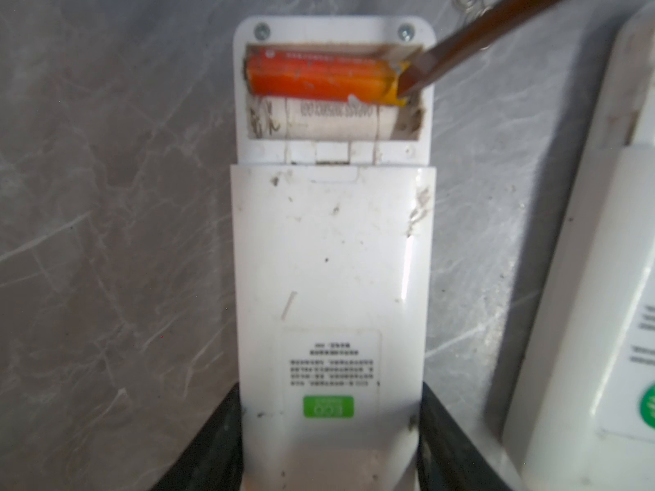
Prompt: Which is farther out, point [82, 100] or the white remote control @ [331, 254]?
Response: point [82, 100]

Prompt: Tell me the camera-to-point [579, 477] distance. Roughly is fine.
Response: about 3 in

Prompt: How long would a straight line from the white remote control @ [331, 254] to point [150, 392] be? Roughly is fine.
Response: about 4 in

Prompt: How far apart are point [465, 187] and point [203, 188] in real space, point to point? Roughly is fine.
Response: about 3 in

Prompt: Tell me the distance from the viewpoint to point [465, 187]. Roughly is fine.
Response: about 3 in

